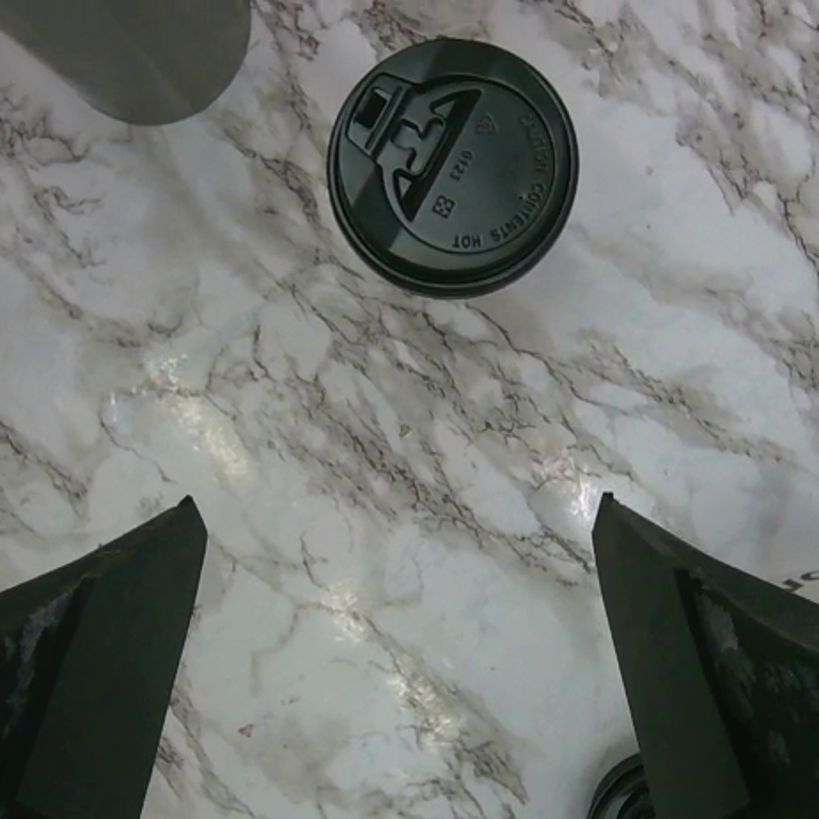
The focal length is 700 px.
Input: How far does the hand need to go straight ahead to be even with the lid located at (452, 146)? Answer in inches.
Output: 5.8 inches.
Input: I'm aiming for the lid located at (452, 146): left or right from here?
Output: Right.
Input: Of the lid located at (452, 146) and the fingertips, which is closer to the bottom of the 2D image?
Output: The fingertips.
